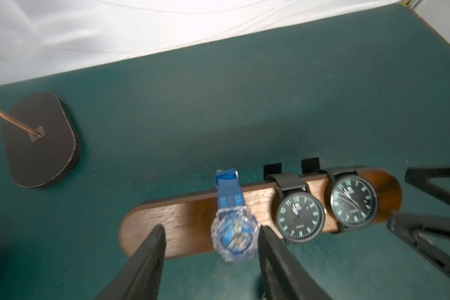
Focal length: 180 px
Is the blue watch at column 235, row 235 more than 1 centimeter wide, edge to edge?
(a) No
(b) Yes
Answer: (b)
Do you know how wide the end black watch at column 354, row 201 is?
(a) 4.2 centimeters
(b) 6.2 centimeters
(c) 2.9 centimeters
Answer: (a)
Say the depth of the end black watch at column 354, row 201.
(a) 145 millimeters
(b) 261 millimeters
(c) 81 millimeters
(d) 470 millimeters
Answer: (a)
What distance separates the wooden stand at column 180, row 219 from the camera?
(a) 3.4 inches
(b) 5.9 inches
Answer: (b)
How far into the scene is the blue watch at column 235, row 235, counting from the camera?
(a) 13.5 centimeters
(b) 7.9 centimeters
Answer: (a)
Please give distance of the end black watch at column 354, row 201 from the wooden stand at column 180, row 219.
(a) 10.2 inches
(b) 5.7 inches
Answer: (b)
